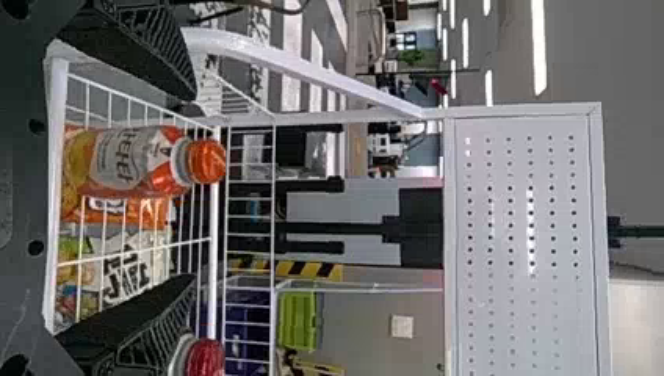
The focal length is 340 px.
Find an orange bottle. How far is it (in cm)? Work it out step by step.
Position in the image: (146, 162)
Edges: (64, 165), (224, 158)
Span in the image = sqrt((224 - 64)**2 + (165 - 158)**2) = 160 px
Real span ~ 13.7 cm
Depth = focal length * real span / span in the image = 340 * 13.7 / 160 = 29.1 cm
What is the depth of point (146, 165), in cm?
27.0
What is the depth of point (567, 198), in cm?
42.2
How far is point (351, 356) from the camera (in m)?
2.081
